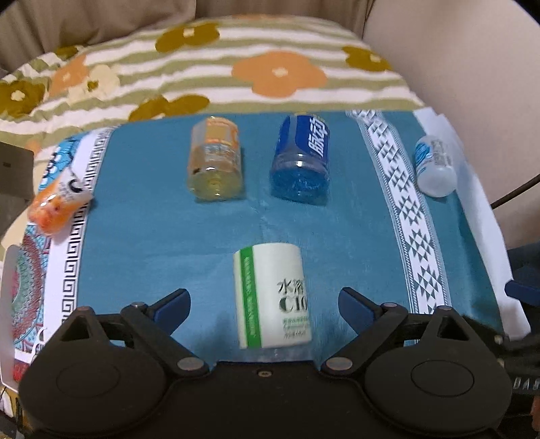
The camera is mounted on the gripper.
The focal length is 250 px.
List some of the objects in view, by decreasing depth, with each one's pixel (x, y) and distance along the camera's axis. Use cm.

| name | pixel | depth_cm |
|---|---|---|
| small clear plastic bottle | [436, 176] | 27.0 |
| blue bottle | [299, 171] | 24.5 |
| small clear plastic bottle | [214, 171] | 23.7 |

